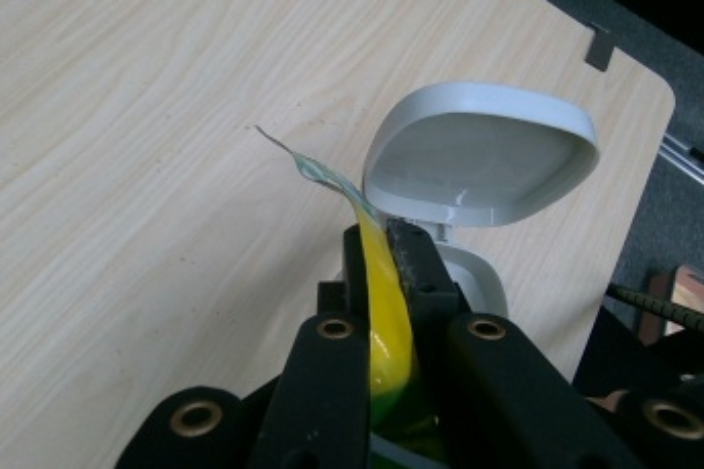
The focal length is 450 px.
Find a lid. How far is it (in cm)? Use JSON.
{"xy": [484, 152], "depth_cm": 15.8}
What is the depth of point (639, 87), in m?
0.397
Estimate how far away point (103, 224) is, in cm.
27.0
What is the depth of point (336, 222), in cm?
30.0
